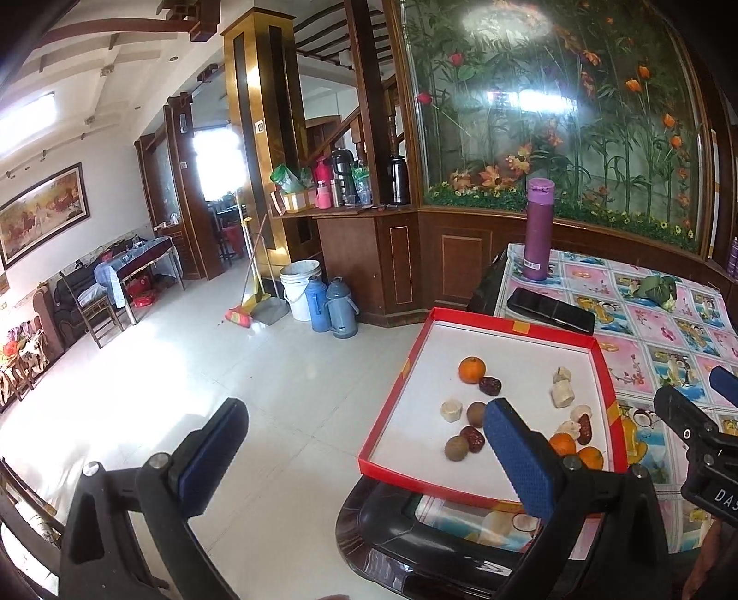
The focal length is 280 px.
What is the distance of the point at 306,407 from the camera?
1309 mm

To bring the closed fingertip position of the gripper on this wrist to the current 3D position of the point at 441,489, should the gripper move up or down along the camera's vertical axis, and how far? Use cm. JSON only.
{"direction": "down", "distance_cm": 9.8}

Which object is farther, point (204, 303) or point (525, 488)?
point (204, 303)

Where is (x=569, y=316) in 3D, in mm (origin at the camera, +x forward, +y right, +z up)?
(389, 347, 3)

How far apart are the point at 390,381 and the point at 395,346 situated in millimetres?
277

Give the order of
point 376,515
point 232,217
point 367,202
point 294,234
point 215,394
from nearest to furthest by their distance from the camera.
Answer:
point 376,515 → point 215,394 → point 367,202 → point 294,234 → point 232,217

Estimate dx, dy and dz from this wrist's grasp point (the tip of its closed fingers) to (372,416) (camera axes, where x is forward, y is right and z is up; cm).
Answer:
(109.0, 3.4, -40.6)

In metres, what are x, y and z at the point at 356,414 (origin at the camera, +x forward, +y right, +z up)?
(1.242, -0.037, -0.437)

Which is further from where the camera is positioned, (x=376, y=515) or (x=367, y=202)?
(x=367, y=202)

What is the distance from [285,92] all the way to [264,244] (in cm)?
123.3

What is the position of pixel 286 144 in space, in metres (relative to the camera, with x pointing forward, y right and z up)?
(1.746, -0.574, 1.273)

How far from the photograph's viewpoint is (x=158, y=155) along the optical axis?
112.36 inches

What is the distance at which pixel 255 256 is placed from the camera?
2.170 m

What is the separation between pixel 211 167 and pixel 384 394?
4148 mm

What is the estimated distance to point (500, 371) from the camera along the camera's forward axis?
315mm

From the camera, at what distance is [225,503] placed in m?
0.867

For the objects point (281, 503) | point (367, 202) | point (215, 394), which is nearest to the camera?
point (281, 503)

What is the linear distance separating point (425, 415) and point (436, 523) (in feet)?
0.379

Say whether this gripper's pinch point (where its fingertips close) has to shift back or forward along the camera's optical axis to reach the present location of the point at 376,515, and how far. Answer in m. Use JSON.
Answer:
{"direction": "forward", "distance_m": 0.068}

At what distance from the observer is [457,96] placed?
1070 mm

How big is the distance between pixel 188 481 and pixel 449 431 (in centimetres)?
24.7

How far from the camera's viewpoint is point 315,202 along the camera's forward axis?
5.828 ft

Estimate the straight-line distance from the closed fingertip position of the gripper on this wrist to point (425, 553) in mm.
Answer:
158

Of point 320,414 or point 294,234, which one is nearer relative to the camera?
point 320,414

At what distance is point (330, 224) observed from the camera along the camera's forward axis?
5.281 feet

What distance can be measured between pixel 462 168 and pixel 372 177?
510 mm

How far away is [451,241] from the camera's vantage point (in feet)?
4.732
